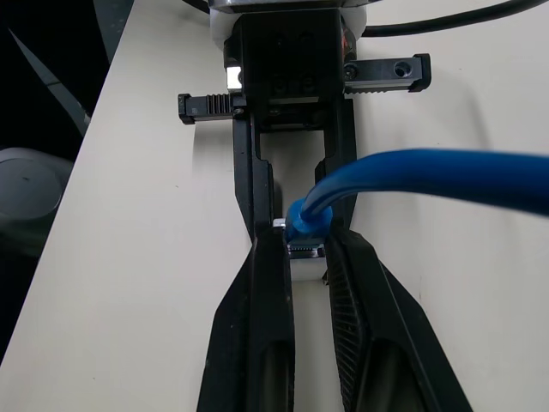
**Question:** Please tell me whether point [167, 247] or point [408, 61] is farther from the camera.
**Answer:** point [167, 247]

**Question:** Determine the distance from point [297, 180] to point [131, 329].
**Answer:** 4.1 inches

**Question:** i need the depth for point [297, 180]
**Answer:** 6.6 inches

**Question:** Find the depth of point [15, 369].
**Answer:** 5.8 inches

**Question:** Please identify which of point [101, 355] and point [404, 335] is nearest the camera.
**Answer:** point [404, 335]

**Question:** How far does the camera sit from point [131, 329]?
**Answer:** 5.9 inches

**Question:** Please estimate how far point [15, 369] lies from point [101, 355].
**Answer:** 1.5 inches

